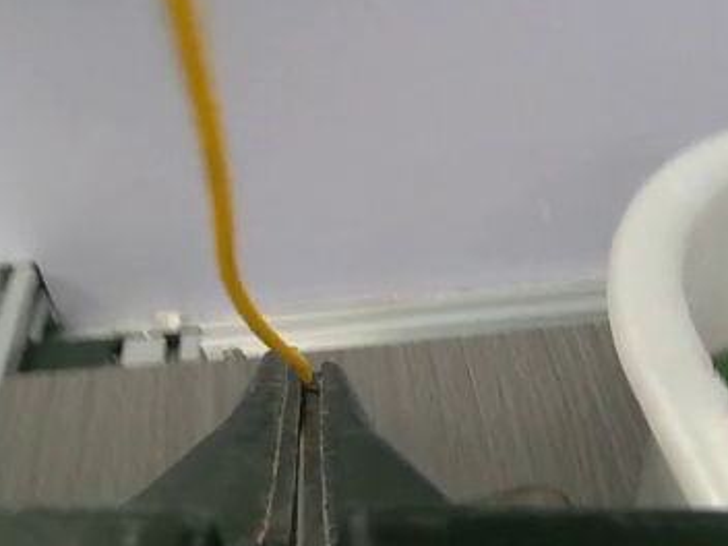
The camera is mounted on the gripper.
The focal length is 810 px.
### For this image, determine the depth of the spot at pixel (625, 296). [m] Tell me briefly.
Roughly 0.190 meters from the viewpoint.

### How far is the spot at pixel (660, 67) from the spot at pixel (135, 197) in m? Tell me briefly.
Close to 0.259 meters.

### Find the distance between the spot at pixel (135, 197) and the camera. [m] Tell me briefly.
Close to 0.405 meters.

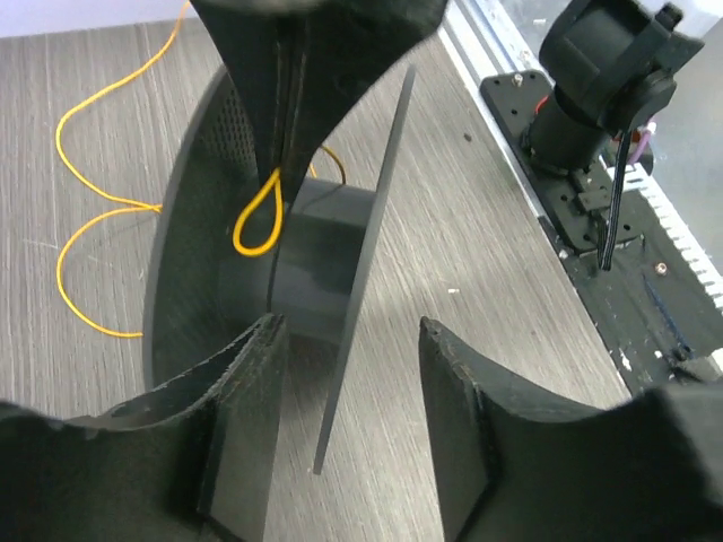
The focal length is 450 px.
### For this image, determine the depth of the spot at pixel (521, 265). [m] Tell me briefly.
Roughly 0.357 meters from the viewpoint.

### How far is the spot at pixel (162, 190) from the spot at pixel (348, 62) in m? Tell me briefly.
Close to 0.305 meters.

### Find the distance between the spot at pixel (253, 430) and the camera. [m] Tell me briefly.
Close to 0.098 meters.

